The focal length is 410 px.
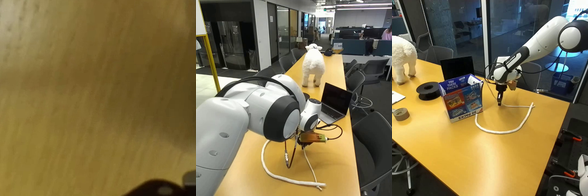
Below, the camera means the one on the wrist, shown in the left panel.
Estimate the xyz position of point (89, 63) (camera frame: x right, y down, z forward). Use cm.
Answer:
(-0.3, -1.4, 16.8)

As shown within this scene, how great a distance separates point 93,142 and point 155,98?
0.107ft

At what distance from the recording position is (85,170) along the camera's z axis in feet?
0.605

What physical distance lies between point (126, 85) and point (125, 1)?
0.112 ft

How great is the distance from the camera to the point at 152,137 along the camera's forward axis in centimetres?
18.0

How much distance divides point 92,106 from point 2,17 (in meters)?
0.049

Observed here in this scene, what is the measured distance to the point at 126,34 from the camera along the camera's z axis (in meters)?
0.164

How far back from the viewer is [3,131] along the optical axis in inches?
6.96

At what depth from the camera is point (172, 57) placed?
168 mm

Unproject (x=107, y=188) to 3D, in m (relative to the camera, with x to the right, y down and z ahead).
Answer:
(0.004, 0.041, 0.187)

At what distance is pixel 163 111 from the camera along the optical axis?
17.6 centimetres

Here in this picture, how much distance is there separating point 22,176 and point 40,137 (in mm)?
20

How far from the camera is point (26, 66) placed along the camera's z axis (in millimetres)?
168

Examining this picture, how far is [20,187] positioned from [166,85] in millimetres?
78

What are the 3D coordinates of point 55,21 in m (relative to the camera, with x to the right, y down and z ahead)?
(-0.016, -0.029, 0.162)

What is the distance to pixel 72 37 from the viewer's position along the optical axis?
6.46 inches

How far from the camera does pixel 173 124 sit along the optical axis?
0.584 ft
